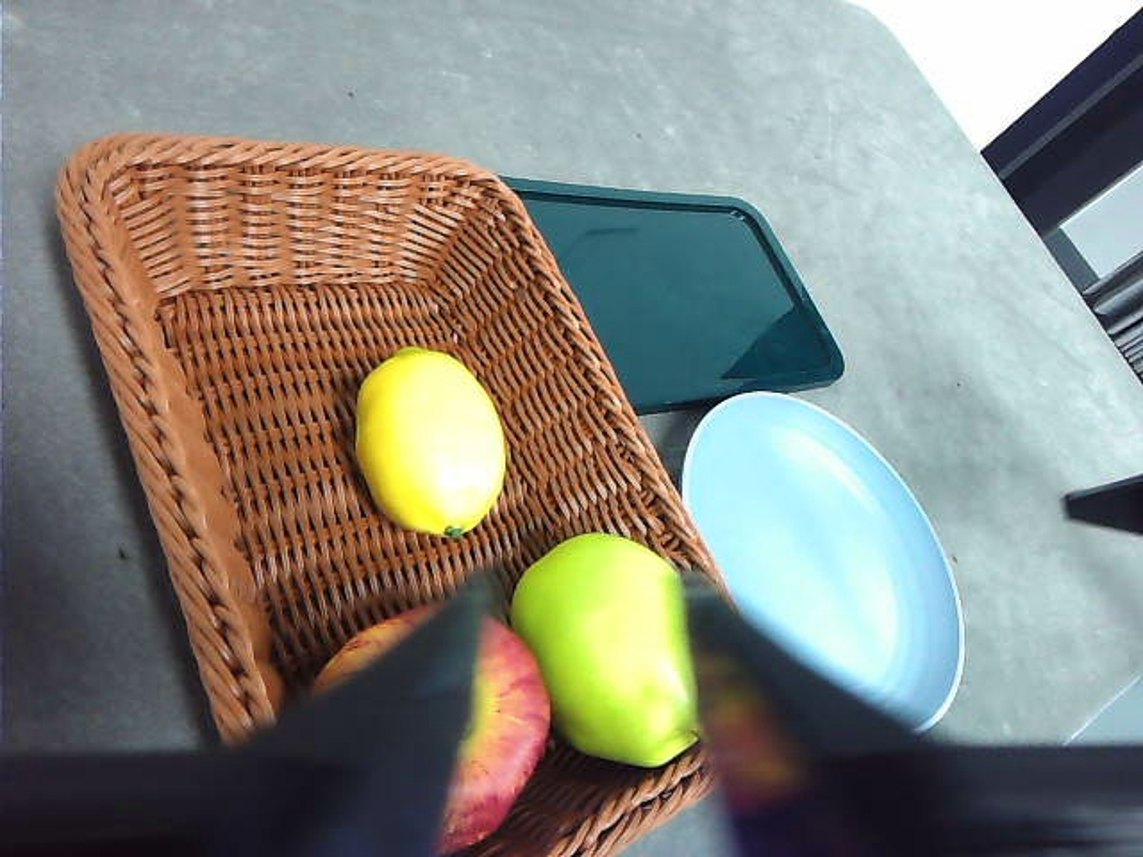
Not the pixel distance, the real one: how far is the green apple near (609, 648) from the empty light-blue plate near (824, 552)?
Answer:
approx. 0.241 metres
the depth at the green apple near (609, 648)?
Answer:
approx. 0.275 metres
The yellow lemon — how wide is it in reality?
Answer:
approx. 0.057 metres
